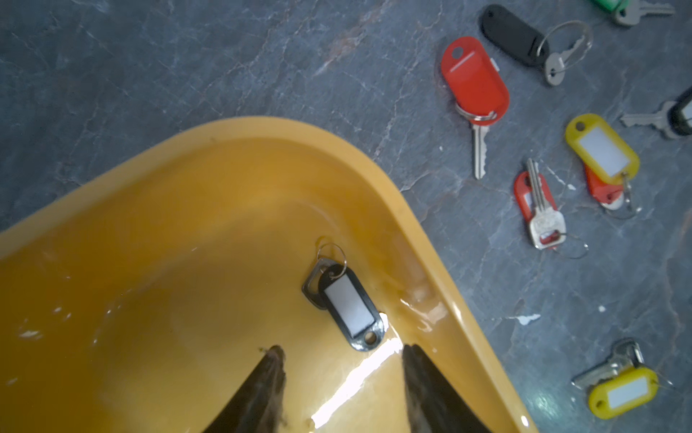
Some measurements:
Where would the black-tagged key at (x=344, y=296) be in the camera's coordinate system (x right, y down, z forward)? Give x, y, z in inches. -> (0.0, 1.6, 5.1)
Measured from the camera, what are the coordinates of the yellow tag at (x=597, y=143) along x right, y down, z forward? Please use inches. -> (6.4, -1.8, 6.1)
